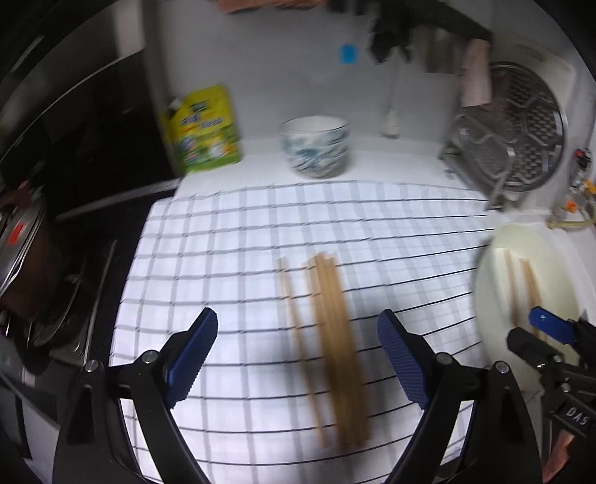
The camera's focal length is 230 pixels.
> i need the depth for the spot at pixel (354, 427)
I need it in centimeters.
Approximately 17.6 cm
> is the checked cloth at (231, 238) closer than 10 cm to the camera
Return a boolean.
False
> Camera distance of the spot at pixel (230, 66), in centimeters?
Approximately 31.8 cm
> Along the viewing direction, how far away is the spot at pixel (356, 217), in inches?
Approximately 14.0 in
